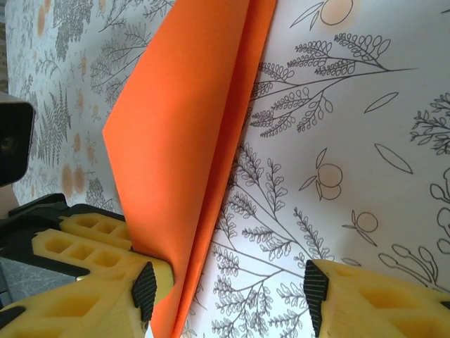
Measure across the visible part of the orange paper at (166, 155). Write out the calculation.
Real span ~ 5.7 cm
Opposite edges: (104, 138), (229, 172)
Apparent span = sqrt((229 - 104)**2 + (172 - 138)**2) = 130 px
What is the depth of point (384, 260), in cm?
9.0
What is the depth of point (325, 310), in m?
0.08
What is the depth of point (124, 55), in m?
0.21
